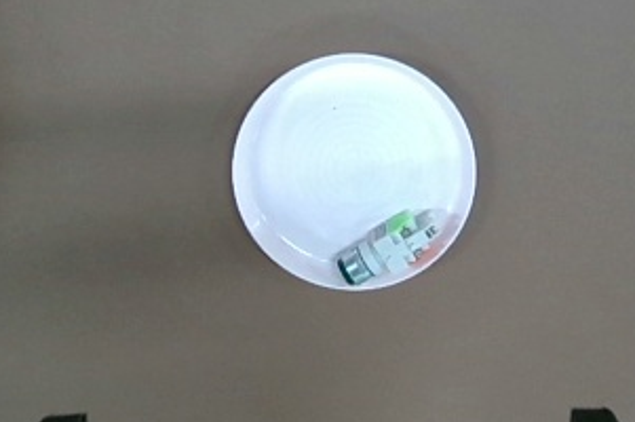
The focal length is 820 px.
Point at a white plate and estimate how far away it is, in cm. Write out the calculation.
Pixel: (353, 142)
Edges: (233, 171), (475, 171)
Size in the image = 475 − 233 = 242 px
Physical size ≈ 18.5 cm
Distance = focal length × physical size ÷ size in the image = 820 × 18.5 ÷ 242 = 62.7 cm
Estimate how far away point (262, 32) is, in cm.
61.5
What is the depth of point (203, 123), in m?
0.629
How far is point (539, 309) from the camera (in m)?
0.658
